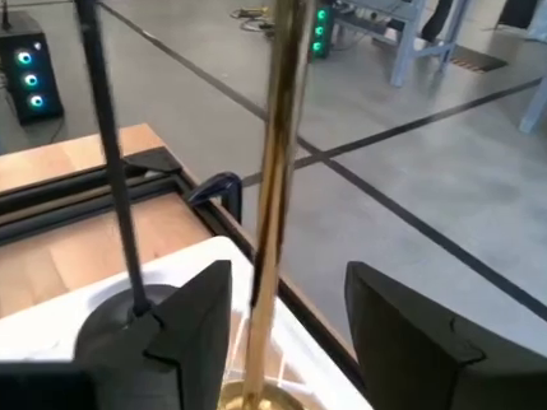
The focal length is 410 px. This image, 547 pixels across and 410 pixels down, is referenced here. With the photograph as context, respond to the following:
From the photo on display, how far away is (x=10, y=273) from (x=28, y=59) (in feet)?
7.070

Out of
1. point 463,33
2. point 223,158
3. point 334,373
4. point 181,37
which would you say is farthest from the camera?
point 463,33

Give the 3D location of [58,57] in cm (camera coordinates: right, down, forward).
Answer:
(-164.7, -112.5, 308.5)

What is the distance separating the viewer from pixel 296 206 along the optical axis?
75.60 inches

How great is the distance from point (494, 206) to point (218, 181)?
1.890m

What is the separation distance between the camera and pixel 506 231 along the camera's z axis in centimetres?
188.9

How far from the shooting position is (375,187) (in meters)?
2.089

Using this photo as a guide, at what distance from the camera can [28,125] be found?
2.292 m

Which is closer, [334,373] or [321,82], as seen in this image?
[334,373]

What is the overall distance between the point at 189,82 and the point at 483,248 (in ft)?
7.050

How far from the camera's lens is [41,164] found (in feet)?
1.846

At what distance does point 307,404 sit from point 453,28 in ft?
12.212

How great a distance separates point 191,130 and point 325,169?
81.3 centimetres

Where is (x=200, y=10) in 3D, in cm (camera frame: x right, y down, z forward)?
(-78.2, -208.5, 441.6)

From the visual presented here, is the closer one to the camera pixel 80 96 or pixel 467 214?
pixel 467 214

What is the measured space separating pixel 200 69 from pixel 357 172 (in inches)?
62.47

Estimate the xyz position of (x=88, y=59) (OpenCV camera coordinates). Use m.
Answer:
(-0.051, -0.040, 0.112)

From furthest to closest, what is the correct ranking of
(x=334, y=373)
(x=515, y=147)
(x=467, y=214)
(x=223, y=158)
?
(x=515, y=147) > (x=223, y=158) > (x=467, y=214) > (x=334, y=373)

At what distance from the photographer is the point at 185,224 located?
491 millimetres

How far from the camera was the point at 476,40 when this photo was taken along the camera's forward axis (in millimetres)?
4156

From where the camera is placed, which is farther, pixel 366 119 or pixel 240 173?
pixel 366 119

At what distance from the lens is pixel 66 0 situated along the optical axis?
423.7cm

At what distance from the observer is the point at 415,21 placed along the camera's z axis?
9.766 feet
